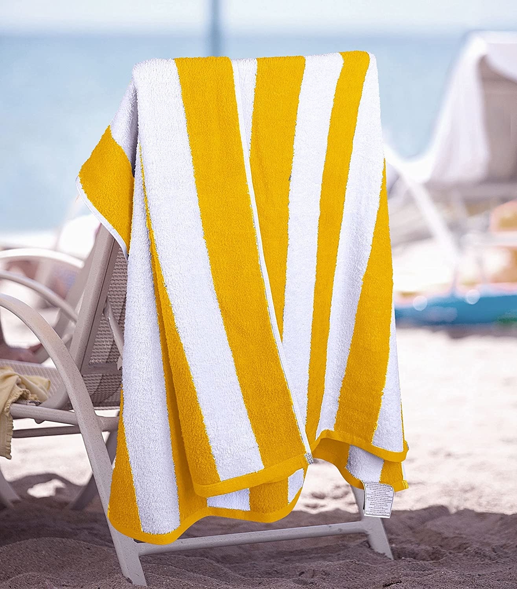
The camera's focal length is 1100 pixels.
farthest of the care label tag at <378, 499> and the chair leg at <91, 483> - the chair leg
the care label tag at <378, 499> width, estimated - 0.05 metres
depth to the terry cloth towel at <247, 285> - 1.71 metres
